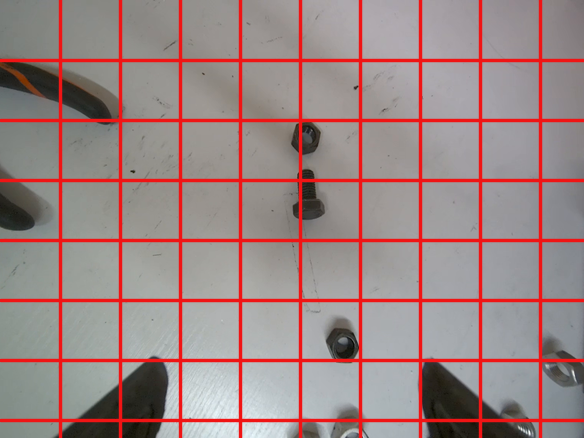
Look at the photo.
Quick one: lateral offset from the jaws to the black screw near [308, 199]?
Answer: Close to 1.3 centimeters to the right.
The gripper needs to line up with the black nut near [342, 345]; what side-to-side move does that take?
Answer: Approximately 3.9 centimeters to the right.
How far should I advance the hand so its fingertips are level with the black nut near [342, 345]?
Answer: 7.7 centimeters forward.
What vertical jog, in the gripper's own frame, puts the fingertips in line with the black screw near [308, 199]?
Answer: Jog 2.2 centimeters up.
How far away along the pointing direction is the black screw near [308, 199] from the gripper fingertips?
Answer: 11.5 centimeters forward.
